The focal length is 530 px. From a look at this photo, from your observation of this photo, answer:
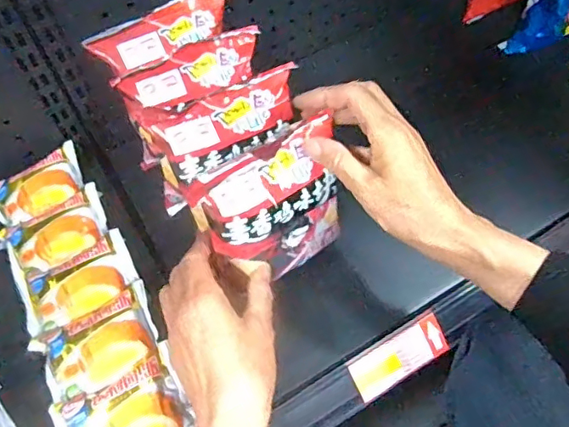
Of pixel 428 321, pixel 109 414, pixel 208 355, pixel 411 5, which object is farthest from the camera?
pixel 411 5

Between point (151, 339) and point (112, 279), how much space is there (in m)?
0.070

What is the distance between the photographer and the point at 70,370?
1.439ft

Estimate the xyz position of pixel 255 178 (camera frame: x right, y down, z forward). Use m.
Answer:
(-0.021, -0.026, 0.389)

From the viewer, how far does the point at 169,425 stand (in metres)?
0.415

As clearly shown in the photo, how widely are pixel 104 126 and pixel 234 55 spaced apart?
187mm

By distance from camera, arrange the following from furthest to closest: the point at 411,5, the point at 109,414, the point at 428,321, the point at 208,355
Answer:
the point at 411,5 > the point at 428,321 > the point at 109,414 > the point at 208,355

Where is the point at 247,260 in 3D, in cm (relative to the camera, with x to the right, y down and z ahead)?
(-3.0, 3.7, 42.9)

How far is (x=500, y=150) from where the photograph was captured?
69.8 cm

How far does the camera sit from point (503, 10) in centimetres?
64.9

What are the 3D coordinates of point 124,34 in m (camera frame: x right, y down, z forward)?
(-0.146, -0.164, 0.480)

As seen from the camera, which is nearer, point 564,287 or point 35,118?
point 564,287

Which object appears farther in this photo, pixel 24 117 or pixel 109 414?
pixel 24 117

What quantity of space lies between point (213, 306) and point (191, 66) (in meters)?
0.210

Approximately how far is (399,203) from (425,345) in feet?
0.570

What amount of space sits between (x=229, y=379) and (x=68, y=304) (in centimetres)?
19.1

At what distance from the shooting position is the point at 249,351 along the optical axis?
36.9 cm

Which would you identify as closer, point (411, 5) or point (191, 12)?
point (191, 12)

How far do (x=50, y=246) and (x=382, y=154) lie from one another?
1.054 ft

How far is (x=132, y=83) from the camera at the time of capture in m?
0.448

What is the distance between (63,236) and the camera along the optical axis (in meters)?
0.503

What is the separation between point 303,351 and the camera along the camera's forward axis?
1.606ft

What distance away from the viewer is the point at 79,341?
44.5 cm
